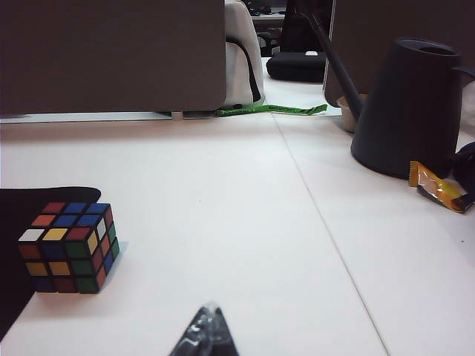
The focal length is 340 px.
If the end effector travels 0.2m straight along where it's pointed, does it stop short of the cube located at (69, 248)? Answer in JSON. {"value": false}
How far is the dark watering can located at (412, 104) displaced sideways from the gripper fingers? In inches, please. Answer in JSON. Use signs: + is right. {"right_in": 8.9}
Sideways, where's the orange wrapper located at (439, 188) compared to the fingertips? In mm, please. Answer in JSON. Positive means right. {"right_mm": 258}
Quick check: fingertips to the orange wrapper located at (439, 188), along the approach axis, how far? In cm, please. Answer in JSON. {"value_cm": 30.9}
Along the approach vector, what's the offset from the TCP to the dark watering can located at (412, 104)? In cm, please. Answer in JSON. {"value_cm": 37.5}
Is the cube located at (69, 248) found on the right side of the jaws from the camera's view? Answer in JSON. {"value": false}
